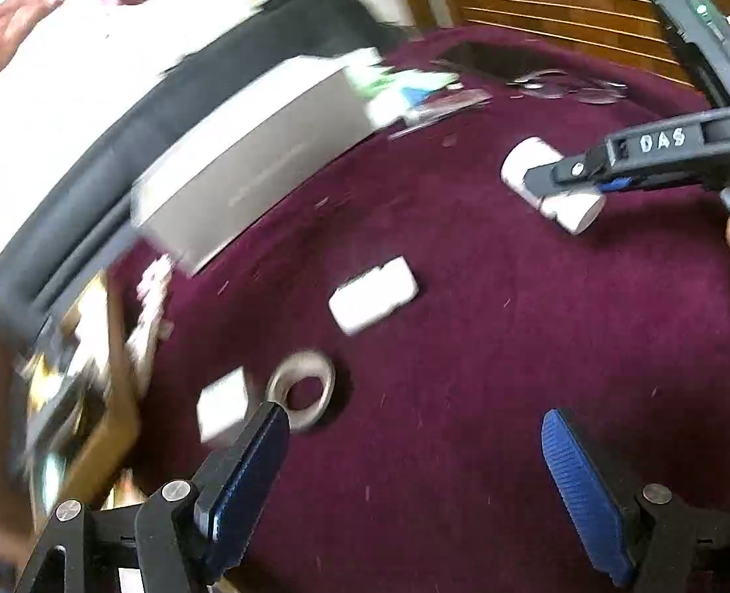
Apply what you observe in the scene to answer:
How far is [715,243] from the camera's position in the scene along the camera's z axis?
22.5 centimetres

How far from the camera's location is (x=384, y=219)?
38.5 cm

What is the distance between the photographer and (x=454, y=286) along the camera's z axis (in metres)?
0.307

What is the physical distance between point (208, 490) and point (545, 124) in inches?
17.33

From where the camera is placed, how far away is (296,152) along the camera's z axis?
0.444 m

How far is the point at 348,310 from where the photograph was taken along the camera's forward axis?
30.0 centimetres

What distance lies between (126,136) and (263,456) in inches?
57.80

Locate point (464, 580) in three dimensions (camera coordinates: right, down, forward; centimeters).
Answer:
(5.1, 16.0, 18.5)

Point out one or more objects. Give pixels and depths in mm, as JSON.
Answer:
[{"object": "grey box", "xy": [247, 163], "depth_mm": 421}, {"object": "white bottle", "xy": [578, 209], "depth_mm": 207}, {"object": "tape roll", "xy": [304, 388], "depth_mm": 309}, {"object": "maroon table", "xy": [552, 375], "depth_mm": 235}, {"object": "white packet", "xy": [373, 296], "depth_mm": 296}, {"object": "small white box", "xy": [224, 408], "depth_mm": 285}]

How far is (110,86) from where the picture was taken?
118.5cm

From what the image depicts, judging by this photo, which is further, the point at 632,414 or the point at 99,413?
the point at 99,413

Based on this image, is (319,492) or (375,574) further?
(319,492)

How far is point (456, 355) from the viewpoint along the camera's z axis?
273mm

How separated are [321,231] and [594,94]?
349mm

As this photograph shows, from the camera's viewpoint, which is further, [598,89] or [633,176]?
[598,89]

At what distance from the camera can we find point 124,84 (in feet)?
3.971

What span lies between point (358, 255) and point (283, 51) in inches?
49.83

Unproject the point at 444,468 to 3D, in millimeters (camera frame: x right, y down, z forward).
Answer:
(47, 106, 231)
